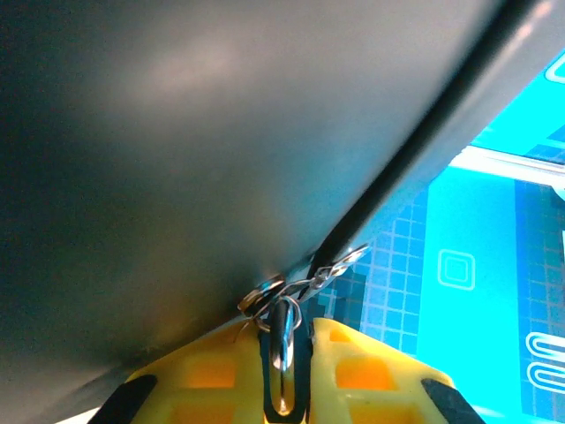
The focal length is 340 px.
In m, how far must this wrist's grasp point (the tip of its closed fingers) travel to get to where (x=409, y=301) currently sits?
0.648

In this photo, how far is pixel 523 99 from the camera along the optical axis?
61.5 cm

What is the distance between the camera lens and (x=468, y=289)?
0.687 metres

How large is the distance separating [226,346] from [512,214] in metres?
0.848

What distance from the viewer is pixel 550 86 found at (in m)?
0.578

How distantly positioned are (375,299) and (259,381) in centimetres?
65.6

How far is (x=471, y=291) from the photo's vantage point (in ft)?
2.249

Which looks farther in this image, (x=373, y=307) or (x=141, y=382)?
(x=373, y=307)

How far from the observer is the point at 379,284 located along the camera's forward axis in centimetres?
68.3

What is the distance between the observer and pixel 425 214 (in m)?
0.739

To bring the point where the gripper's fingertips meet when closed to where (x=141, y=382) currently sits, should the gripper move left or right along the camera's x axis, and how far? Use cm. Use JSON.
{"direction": "left", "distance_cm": 2.6}

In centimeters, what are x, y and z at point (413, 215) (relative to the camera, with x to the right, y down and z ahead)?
(28.2, 1.0, 73.7)

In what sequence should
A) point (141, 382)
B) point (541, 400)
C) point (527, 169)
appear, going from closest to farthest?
point (141, 382) → point (541, 400) → point (527, 169)

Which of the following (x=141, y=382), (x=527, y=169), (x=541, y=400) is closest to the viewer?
(x=141, y=382)

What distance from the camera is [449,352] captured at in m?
0.644

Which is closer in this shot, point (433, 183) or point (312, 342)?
point (312, 342)

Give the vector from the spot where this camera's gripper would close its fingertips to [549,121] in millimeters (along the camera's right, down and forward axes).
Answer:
(511, -207, 559)

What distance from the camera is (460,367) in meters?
0.635

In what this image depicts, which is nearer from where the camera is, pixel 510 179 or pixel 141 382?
pixel 141 382

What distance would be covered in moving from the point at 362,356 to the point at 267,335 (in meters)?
0.021

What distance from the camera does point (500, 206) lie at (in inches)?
29.59

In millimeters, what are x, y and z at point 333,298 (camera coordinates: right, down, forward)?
(99, 169, 670)

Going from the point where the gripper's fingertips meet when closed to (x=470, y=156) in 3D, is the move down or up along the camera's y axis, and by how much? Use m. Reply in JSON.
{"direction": "up", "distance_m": 0.158}

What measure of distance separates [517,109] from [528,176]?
20.0 centimetres

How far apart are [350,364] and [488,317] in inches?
29.02

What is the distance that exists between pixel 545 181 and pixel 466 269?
291mm

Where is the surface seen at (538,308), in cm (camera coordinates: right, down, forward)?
(51.1, 19.3, 67.7)
